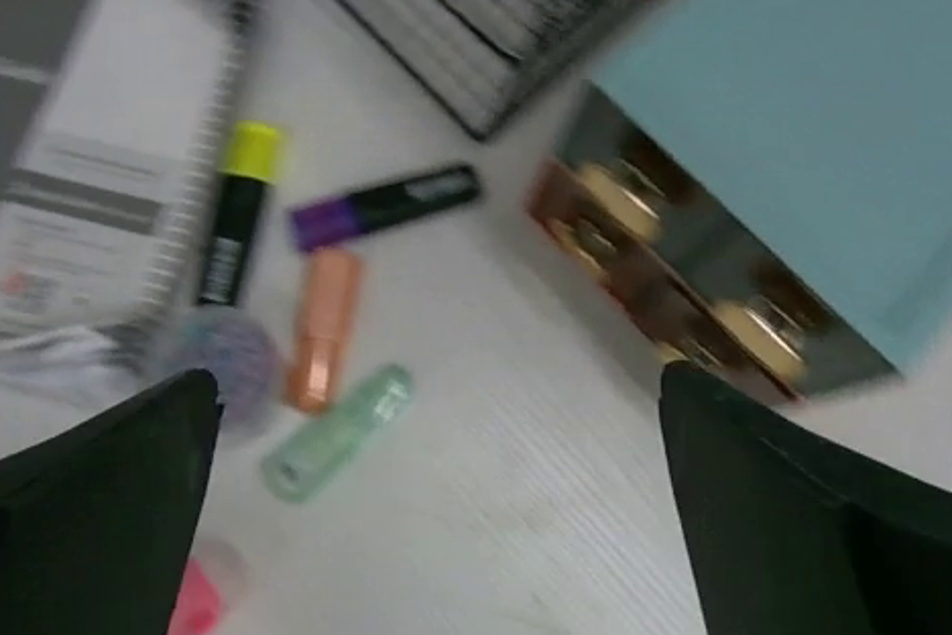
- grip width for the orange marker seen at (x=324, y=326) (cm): 2.6
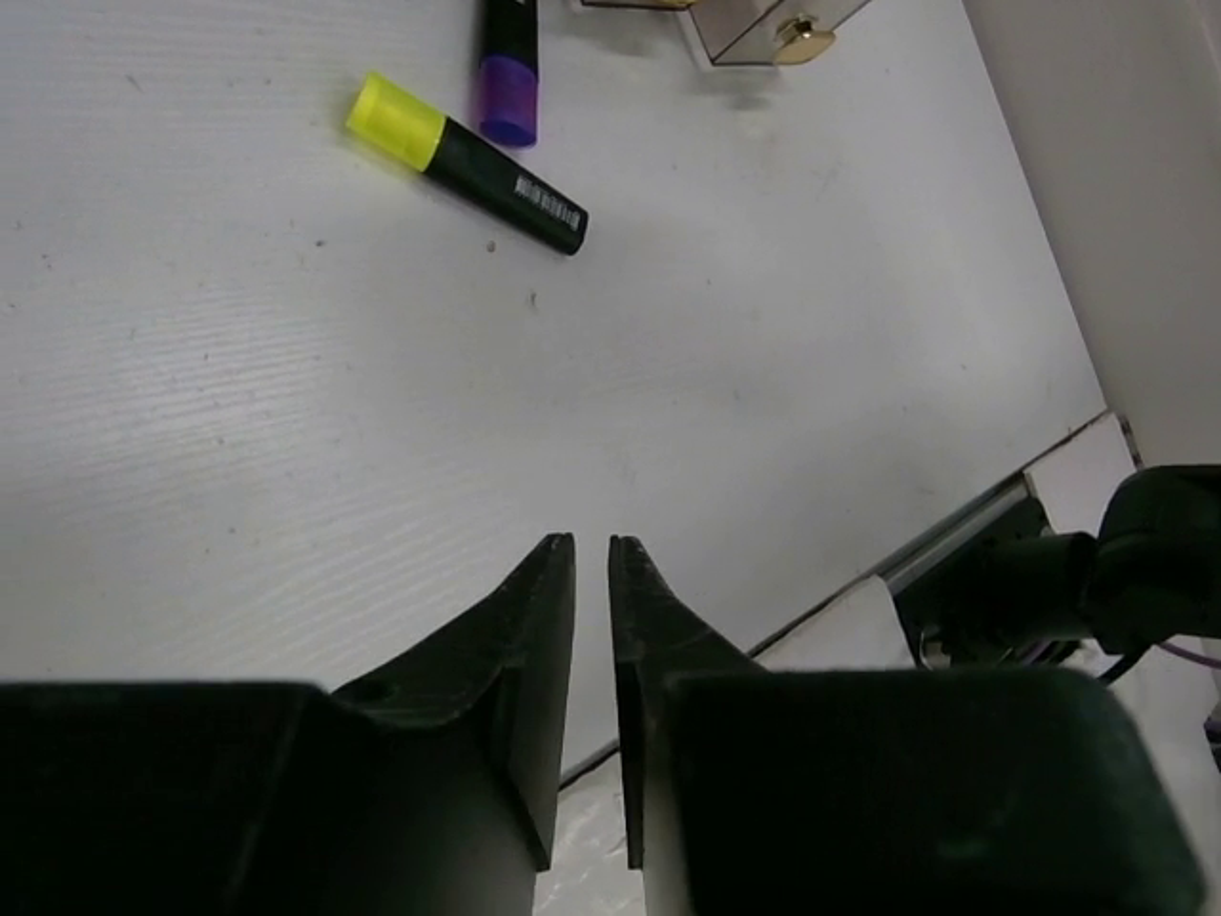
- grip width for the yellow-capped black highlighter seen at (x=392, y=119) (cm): 2.4
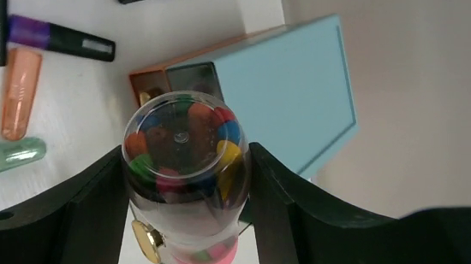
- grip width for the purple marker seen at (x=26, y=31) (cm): 2.5
